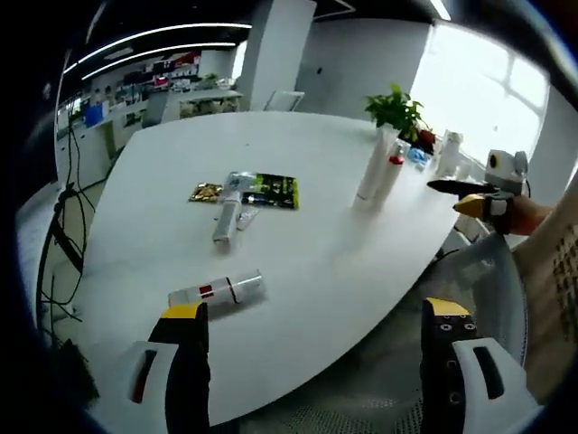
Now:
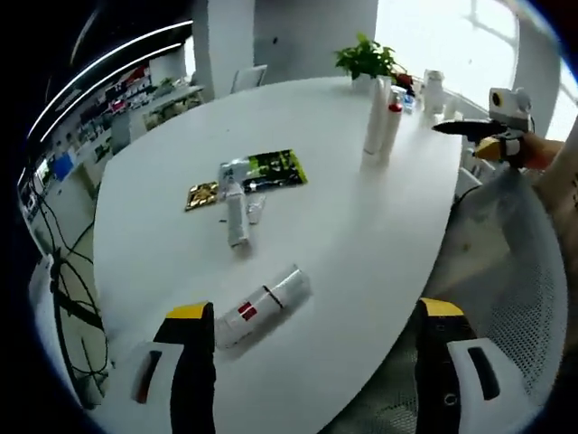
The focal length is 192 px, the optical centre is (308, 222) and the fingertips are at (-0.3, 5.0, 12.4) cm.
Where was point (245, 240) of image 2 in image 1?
[226, 238]
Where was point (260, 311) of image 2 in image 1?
[216, 296]
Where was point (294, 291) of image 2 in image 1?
[250, 291]
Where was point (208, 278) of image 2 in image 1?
[186, 260]
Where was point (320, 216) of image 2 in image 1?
[298, 240]
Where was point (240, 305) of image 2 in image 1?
[202, 285]
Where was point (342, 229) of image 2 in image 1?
[314, 256]
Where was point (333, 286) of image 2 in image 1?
[287, 299]
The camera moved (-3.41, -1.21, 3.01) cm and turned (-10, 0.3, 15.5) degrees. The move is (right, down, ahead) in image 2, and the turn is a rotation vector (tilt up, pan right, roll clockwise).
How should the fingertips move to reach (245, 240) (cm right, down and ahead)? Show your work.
Match in image 1: (226, 238)
Lens distortion: too large to triangulate
Depth by eye ≈ 21.8 cm
Right of the camera ≈ -7.5 cm
Down from the camera ≈ 2.1 cm
From the fingertips = (right, down, depth) − fingertips = (-7.5, 2.1, 21.8) − (-0.3, 5.0, 12.4) = (-7.2, -2.9, 9.4) cm
Between the fingers? no
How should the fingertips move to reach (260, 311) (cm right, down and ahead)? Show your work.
Match in image 1: (216, 296)
Lens distortion: too large to triangulate
Depth by eye ≈ 16.4 cm
Right of the camera ≈ -4.6 cm
Down from the camera ≈ 8.5 cm
From the fingertips = (right, down, depth) − fingertips = (-4.6, 8.5, 16.4) − (-0.3, 5.0, 12.4) = (-4.3, 3.5, 4.0) cm
Between the fingers? no
